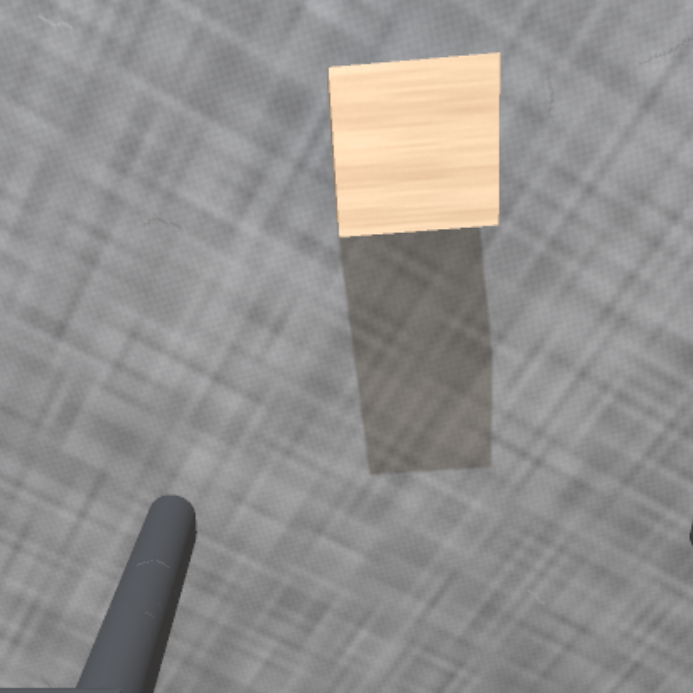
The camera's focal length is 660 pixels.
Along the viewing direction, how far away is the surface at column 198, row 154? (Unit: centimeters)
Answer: 16 cm
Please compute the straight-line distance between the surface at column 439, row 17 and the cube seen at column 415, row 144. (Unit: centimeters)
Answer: 4 cm
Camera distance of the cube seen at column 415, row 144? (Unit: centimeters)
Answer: 13 cm
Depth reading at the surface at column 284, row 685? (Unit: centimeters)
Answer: 21 cm
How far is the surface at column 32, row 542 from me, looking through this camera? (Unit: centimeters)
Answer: 19 cm
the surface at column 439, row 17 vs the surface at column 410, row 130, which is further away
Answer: the surface at column 439, row 17
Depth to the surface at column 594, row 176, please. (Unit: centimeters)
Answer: 17 cm
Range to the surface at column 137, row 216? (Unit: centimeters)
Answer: 17 cm
